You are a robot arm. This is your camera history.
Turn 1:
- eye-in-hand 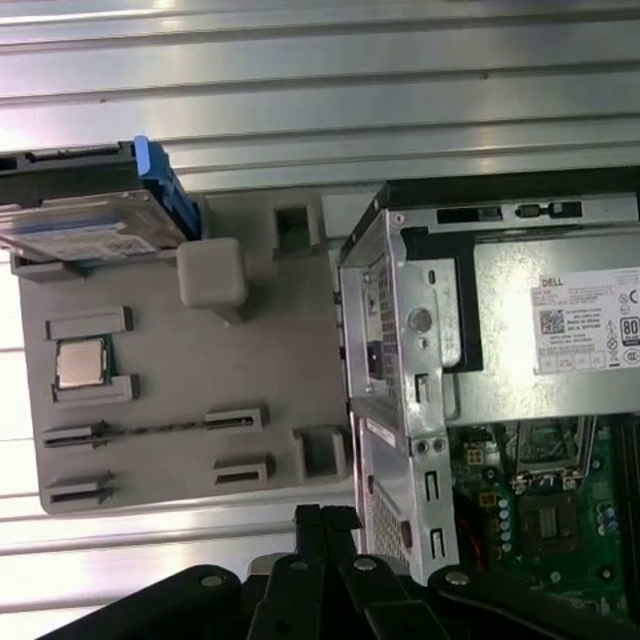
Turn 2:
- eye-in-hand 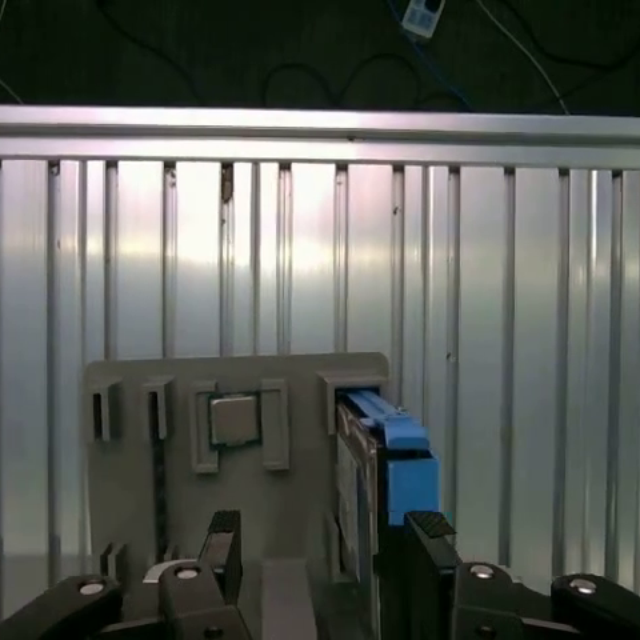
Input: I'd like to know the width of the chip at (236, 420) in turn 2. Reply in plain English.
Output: Width-wise, the chip at (236, 420) in turn 2 comes in at 3.1 cm.
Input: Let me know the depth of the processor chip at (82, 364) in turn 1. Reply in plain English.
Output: From the lens, the processor chip at (82, 364) in turn 1 is about 35.7 cm away.
